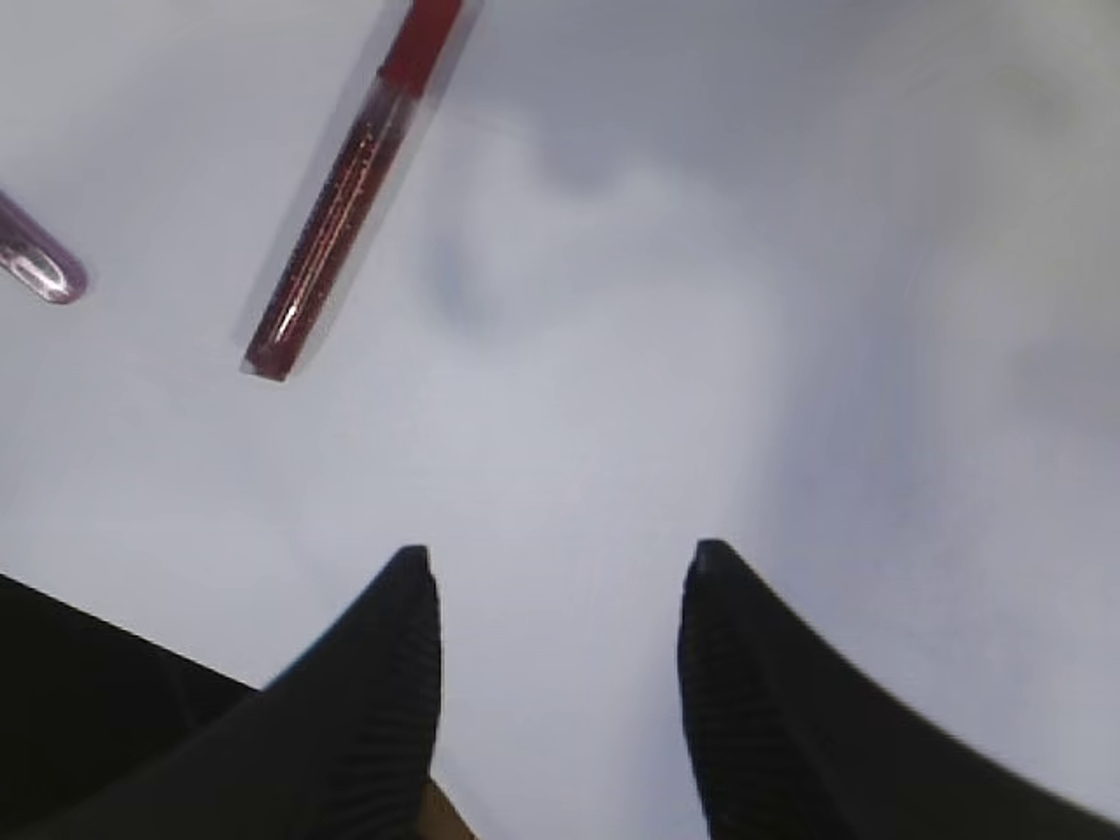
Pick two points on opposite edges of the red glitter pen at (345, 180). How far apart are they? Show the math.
True size ≈ 1.4 cm
Edges: (329, 173), (375, 195)
Apparent size = √((375 - 329)² + (195 - 173)²) = 51 px
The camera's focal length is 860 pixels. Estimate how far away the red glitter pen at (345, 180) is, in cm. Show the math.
Depth = focal length · true size / apparent size = 860 · 1.4 / 51 = 23.6 cm
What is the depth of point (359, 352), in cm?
27.4
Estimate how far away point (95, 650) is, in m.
0.43
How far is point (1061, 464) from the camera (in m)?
0.28
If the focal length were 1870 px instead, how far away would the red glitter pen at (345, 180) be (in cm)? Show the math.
Depth = focal length · true size / apparent size = 1870 · 1.4 / 51 = 51.3 cm
